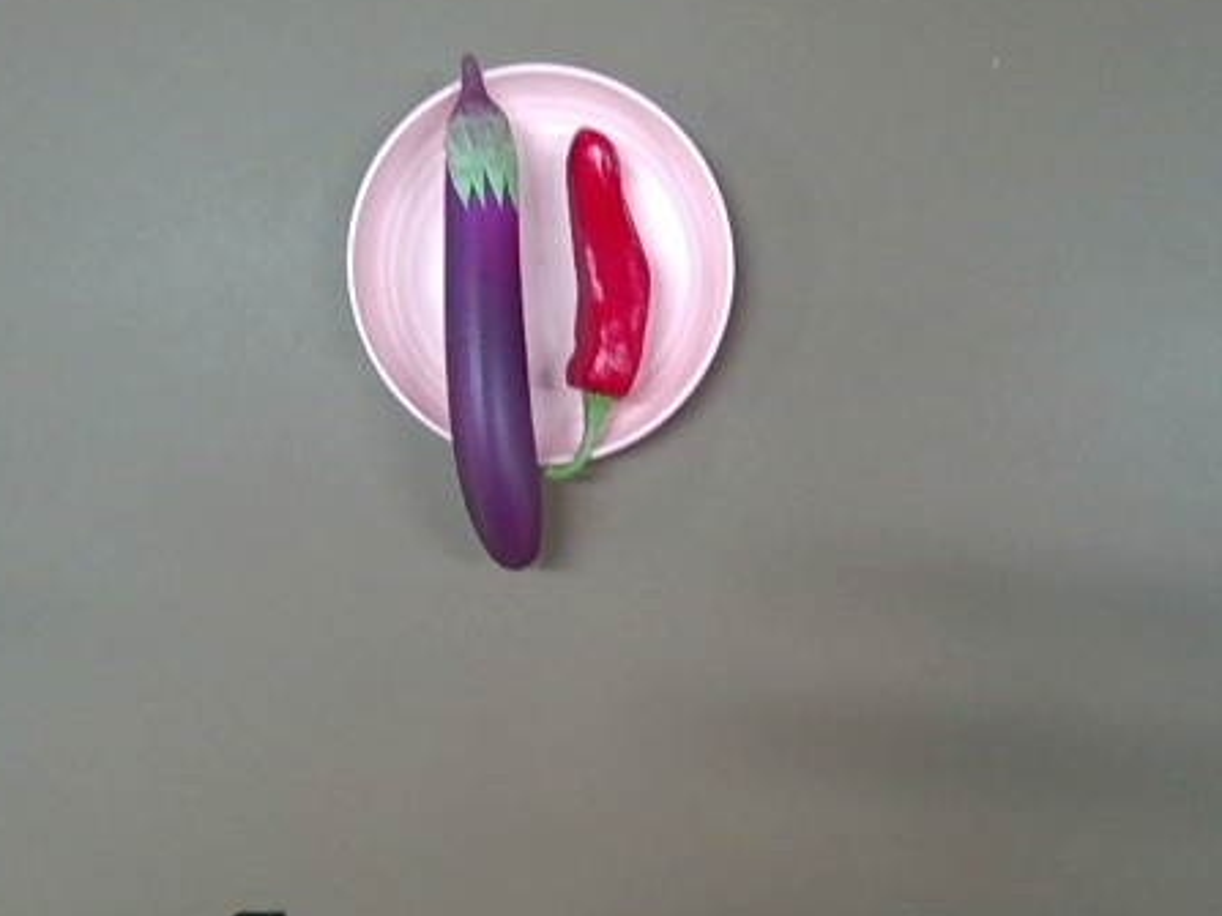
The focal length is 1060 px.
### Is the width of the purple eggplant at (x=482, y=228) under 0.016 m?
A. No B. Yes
A

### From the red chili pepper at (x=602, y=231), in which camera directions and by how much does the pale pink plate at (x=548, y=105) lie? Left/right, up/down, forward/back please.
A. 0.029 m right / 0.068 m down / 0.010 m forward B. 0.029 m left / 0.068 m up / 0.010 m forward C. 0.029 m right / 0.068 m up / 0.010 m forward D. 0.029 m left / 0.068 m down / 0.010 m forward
B

